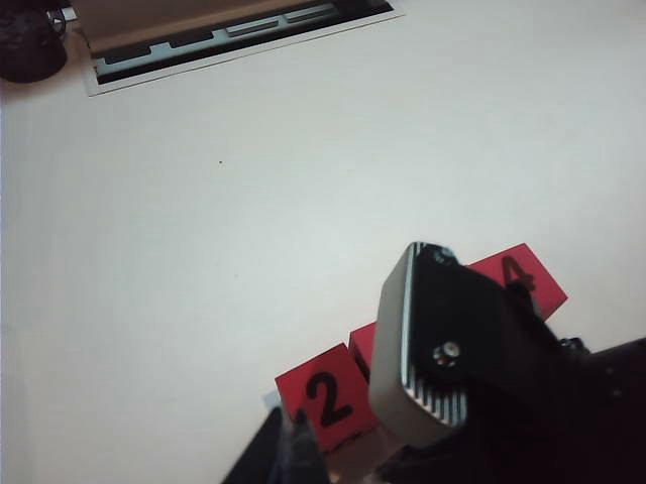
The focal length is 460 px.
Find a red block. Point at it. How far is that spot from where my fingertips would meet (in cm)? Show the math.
Where the fingertips would meet: at (286, 426), depth: about 9.5 cm
Red block: at (328, 387), depth: about 28.5 cm
Forward = object depth - fingertip depth = 28.5 - 9.5 = 19.0 cm
Right of the fingertips: about 0.7 cm
Down from the fingertips: about 5.2 cm
Straight-line distance = sqrt(forward^2 + right^2 + down^2) = sqrt(19.0^2 + 0.7^2 + 5.2^2) = 19.7 cm
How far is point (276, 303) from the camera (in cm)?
37.2
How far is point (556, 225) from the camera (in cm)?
41.7
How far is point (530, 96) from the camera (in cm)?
51.5
